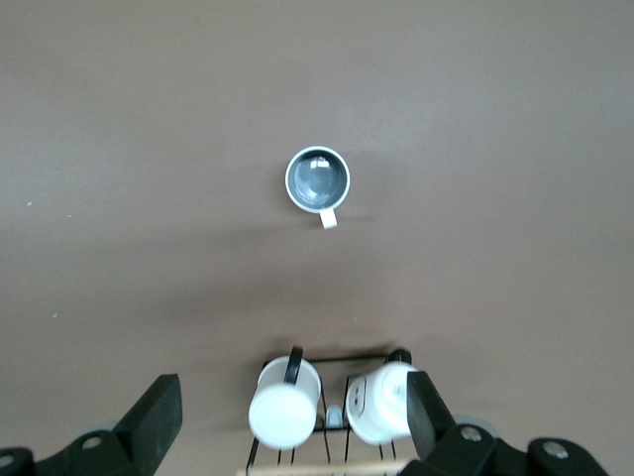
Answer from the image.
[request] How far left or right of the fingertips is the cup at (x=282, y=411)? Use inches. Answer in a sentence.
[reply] The TCP must translate sideways to align with the cup at (x=282, y=411), by 1.3 inches left.
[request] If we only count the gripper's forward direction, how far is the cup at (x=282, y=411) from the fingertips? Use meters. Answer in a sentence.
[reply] Along the tool axis, the cup at (x=282, y=411) sits beyond the tool tip by 0.302 meters.
